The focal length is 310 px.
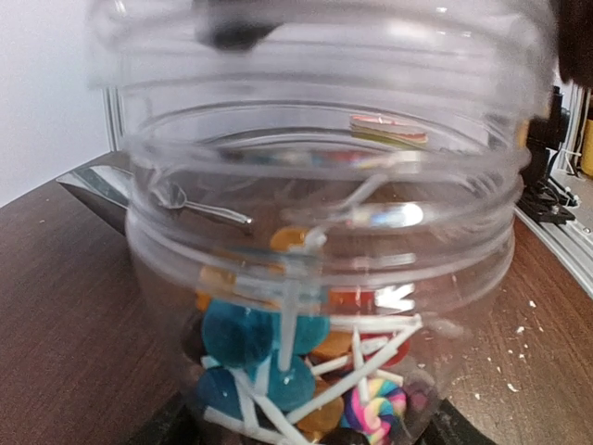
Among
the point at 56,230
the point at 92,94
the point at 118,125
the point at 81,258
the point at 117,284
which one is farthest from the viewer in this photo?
the point at 118,125

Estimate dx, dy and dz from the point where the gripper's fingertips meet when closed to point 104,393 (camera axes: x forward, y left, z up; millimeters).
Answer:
(20, 96, -23)

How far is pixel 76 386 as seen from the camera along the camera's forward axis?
113 millimetres

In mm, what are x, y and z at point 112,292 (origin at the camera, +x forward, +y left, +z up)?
(179, 128, -40)

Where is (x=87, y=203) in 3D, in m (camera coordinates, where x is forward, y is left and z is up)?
(0.207, 0.173, 0.023)

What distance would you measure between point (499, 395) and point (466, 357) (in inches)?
1.11

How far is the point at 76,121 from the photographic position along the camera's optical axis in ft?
1.600

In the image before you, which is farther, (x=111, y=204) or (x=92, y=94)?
(x=92, y=94)

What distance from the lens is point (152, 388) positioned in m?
0.120

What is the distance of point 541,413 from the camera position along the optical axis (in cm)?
10.0

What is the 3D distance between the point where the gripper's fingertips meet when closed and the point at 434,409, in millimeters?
42

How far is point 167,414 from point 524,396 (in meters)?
0.152

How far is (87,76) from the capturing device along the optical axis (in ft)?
1.613

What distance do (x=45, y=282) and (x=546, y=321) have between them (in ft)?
1.167

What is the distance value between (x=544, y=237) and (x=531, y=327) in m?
0.153

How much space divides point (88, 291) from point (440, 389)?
0.726 feet

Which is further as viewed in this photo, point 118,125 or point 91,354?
point 118,125

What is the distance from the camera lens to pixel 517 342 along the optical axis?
142 millimetres

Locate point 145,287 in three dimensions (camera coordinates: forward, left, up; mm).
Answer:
(180, 101, -36)

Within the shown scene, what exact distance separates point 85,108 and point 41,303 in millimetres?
538

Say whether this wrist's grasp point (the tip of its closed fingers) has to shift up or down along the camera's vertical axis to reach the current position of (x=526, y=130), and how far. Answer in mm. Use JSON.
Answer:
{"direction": "up", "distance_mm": 176}

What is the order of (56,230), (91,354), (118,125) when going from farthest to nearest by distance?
(118,125), (56,230), (91,354)

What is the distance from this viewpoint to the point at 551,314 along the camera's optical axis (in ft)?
0.516

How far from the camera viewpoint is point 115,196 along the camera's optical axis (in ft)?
0.695

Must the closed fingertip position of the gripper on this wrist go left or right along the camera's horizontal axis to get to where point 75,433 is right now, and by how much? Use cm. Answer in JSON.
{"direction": "left", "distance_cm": 10.1}

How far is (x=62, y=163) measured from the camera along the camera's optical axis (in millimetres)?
465

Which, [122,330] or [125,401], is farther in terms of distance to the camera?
[122,330]
